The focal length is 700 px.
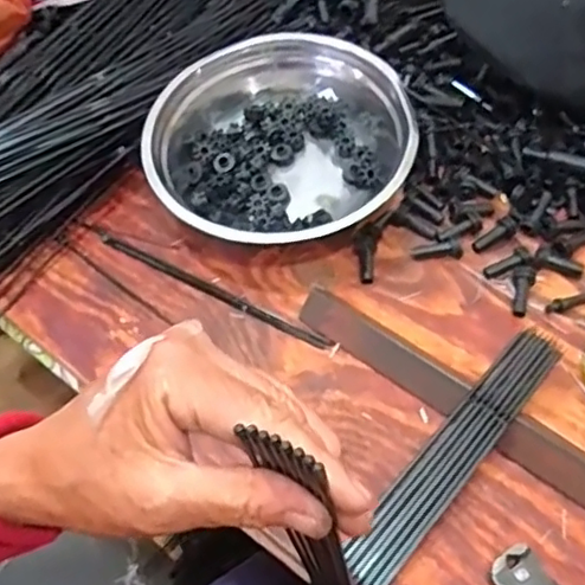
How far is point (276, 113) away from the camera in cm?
64.7

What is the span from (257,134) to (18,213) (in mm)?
217

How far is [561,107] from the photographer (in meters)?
0.634

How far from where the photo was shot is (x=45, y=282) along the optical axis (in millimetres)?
571

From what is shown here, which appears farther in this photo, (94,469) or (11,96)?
(11,96)

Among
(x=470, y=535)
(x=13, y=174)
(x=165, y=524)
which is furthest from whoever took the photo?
(x=13, y=174)

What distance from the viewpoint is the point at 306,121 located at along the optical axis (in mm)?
642

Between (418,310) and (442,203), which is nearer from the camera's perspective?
(418,310)

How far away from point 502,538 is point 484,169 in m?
0.316

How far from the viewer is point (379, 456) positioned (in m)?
0.465

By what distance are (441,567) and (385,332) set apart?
0.172 m

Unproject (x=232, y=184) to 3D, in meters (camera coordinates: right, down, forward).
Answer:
(-0.052, -0.095, 0.608)

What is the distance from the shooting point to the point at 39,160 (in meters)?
0.592

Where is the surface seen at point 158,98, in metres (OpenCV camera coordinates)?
(-0.117, -0.170, 0.610)

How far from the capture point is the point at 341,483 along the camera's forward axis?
0.244 m

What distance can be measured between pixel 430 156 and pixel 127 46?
0.329 m

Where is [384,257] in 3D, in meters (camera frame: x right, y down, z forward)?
(0.076, -0.029, 0.568)

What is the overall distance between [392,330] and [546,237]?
15.4 centimetres

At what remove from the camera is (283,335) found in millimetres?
531

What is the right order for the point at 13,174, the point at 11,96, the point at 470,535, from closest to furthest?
the point at 470,535 → the point at 13,174 → the point at 11,96

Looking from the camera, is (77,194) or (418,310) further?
(77,194)

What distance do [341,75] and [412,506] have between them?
1.176 feet

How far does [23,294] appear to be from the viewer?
1.860ft
